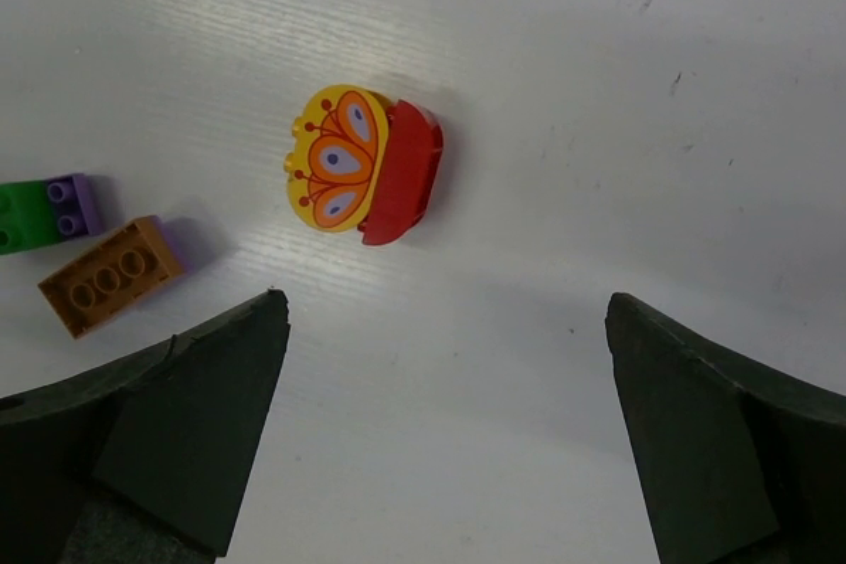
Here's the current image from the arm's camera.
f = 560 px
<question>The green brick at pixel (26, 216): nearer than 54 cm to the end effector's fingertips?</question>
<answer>Yes</answer>
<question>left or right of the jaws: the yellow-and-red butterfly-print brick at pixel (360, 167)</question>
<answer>Left</answer>
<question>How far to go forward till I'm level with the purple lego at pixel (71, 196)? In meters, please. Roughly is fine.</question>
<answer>0.10 m</answer>
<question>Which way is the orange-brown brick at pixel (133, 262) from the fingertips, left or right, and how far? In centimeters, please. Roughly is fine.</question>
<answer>Left by 15 cm</answer>
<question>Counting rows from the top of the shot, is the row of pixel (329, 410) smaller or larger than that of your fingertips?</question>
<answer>Larger</answer>
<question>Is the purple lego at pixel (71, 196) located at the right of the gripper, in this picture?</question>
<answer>No</answer>
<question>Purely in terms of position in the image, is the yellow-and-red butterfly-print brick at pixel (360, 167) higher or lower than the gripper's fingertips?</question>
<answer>Higher</answer>
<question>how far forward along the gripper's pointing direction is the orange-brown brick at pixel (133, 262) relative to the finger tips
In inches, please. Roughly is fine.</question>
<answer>3 in</answer>
